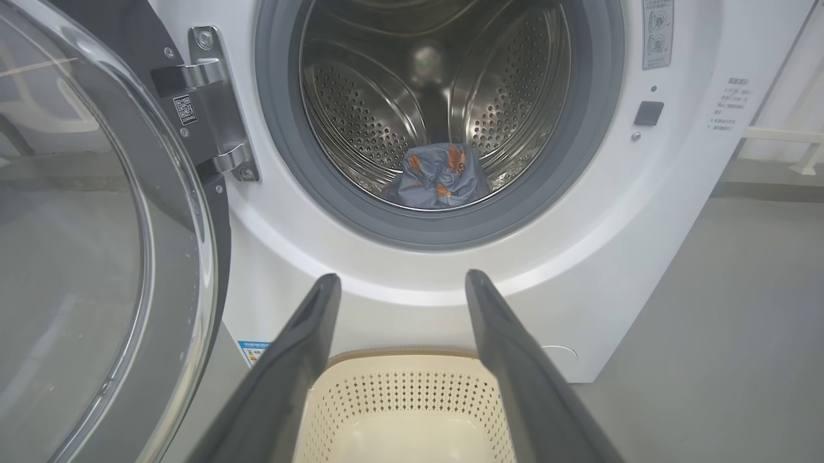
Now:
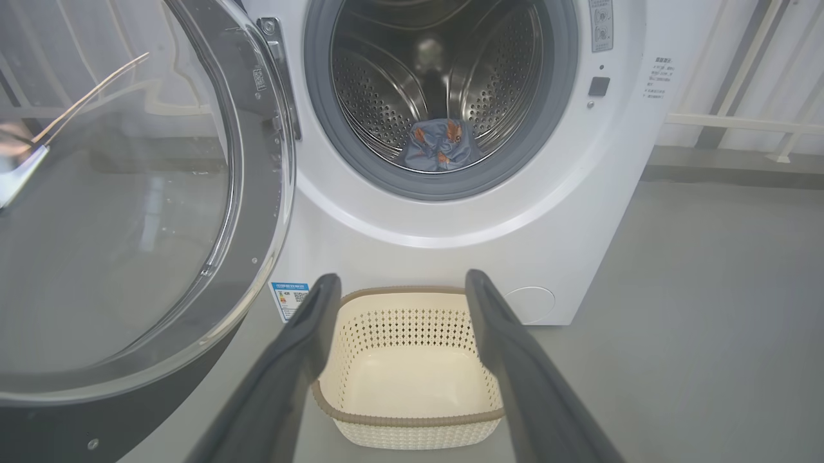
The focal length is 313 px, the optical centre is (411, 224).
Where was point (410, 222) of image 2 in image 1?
[402, 274]
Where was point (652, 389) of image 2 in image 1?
out of view
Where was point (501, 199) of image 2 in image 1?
[515, 248]
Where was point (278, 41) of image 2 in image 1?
[218, 57]
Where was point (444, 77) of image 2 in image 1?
[445, 90]
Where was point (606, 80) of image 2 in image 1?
[659, 105]
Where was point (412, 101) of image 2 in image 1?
[407, 118]
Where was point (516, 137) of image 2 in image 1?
[537, 174]
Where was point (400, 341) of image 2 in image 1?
[393, 405]
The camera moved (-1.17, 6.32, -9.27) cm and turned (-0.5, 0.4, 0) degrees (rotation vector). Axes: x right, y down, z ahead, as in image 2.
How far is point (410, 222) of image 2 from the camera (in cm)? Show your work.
Match in image 1: (402, 274)
Lens distortion: small
Corrected for the turn = (402, 274) rotated by (0.5, -0.4, 0) degrees = (400, 271)
Shift in y = 271 - 222 = 49 px
Pixels from centre = 271 - 224 = 47 px
Depth = (focal length * move down - pixels from centre * move ahead) / shift = (313 * 6.32 - 47 * (-9.27)) / 49 = (1978.16 - (-435.69)) / 49 = 2413.85 / 49 = 49.3 cm
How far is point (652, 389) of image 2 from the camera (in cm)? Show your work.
Match in image 1: out of view, so can't triangulate
Estimated depth: about 51.1 cm
